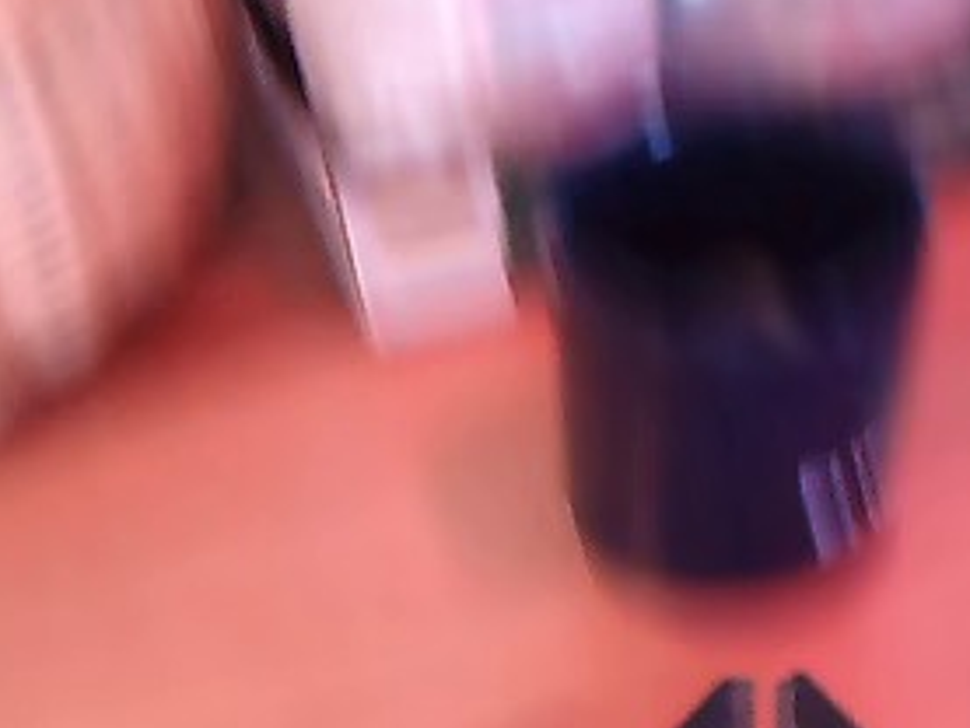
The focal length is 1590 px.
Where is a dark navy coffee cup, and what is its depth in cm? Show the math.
Pixel: (730, 257)
Edge pixels: (737, 117), (737, 579)
Apparent span = 579 - 117 = 462 px
True span ~ 10.0 cm
Distance = focal length * true span / apparent span = 1590 * 10.0 / 462 = 34.4 cm
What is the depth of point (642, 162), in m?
0.343
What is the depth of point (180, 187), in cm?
40.4
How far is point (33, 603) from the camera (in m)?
0.361
